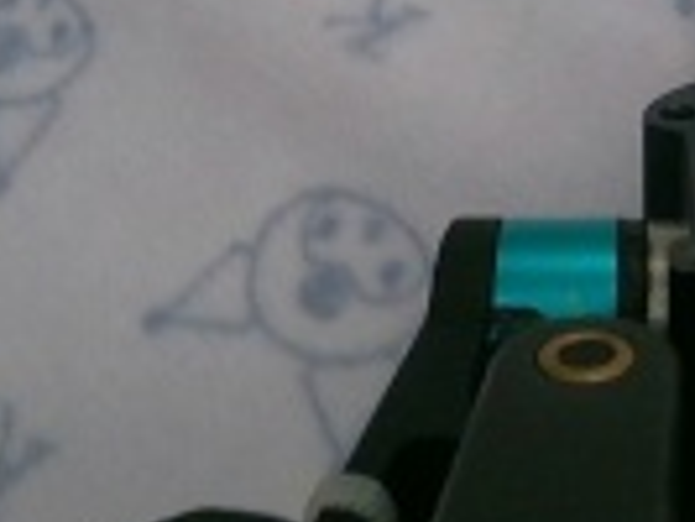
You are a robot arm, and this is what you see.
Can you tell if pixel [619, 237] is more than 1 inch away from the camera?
yes
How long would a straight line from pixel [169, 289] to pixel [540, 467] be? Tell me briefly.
roughly 2.4 inches
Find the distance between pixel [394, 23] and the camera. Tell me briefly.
Maybe 5.0 inches.
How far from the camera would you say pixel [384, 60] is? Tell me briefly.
I'd estimate 4.8 inches.
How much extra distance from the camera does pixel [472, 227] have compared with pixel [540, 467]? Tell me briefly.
About 1.0 inches.
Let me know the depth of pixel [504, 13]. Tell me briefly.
4.8 inches from the camera.
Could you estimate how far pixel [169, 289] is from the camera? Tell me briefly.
About 4.6 inches from the camera.
